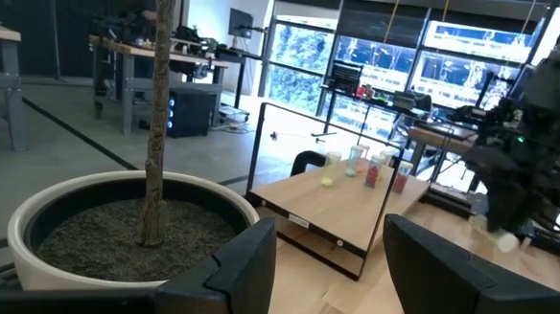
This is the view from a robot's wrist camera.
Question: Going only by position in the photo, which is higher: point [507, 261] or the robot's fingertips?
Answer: the robot's fingertips

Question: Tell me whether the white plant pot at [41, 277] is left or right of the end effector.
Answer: left

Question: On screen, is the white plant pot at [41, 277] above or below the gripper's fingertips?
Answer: below

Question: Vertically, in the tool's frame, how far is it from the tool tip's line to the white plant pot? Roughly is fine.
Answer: down 3 cm

